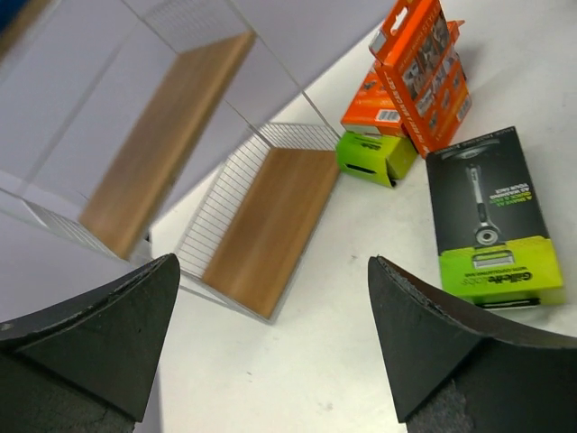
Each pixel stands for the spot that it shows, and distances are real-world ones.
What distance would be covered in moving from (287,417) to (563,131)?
1.535 feet

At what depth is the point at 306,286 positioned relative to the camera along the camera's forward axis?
0.51 metres

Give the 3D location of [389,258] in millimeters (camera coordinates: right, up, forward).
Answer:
(132, -48, 453)

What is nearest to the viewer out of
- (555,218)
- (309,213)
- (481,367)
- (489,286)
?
(481,367)

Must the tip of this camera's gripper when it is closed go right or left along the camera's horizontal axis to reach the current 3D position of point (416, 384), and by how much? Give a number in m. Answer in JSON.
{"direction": "right", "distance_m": 0.040}

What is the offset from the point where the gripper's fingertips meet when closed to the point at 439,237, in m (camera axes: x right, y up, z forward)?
(0.165, -0.001, 0.220)

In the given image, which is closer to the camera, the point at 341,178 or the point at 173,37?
the point at 341,178

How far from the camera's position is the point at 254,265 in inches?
22.62

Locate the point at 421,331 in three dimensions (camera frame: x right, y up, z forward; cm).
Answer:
(3.5, -2.8, 9.1)

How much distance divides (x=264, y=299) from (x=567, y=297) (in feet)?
1.18

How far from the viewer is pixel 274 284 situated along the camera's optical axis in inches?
20.92

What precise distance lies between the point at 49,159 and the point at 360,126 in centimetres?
59.2

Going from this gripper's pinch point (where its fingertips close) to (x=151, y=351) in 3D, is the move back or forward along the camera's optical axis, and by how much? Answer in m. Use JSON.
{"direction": "back", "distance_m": 0.031}

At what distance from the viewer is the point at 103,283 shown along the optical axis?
0.69 metres

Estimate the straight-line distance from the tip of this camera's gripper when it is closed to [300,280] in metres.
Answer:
0.38

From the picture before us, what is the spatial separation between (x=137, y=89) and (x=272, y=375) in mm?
547

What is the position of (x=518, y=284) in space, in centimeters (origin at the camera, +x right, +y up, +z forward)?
(20.4, -5.6, 30.8)

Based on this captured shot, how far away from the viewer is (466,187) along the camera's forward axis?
377mm

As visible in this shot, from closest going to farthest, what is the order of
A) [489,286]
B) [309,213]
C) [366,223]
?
[489,286] < [366,223] < [309,213]

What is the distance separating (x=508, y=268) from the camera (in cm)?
31.9

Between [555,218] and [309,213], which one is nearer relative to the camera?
[555,218]

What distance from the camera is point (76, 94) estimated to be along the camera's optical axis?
0.62 m

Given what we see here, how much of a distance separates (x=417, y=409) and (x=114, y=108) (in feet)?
2.35

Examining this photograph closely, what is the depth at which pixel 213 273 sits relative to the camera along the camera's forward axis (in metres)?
0.63

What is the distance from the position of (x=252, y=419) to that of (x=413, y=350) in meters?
0.44

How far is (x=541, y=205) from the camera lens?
0.38 metres

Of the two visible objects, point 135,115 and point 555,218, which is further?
point 135,115
